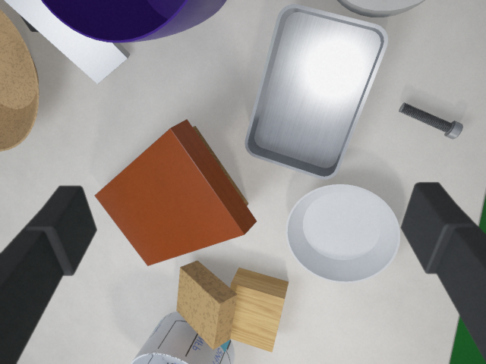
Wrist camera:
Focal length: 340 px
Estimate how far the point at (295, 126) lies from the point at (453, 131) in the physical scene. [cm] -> around 14 centimetres
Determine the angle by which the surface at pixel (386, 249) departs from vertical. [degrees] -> around 35 degrees
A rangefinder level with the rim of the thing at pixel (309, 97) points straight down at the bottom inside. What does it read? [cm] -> around 3 centimetres
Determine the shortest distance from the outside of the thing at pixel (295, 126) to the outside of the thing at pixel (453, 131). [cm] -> around 3 centimetres
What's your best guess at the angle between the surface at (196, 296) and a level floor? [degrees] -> around 31 degrees
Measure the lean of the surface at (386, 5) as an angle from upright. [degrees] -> around 90 degrees
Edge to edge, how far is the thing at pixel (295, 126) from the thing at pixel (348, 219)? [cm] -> around 1 centimetre
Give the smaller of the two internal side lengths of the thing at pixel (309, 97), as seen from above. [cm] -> around 9 centimetres
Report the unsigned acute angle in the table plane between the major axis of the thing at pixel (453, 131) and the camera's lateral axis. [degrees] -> around 22 degrees
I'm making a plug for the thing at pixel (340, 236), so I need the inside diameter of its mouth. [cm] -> around 11 centimetres
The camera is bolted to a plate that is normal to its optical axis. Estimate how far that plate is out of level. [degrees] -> around 25 degrees
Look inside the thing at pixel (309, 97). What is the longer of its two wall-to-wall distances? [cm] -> around 14 centimetres
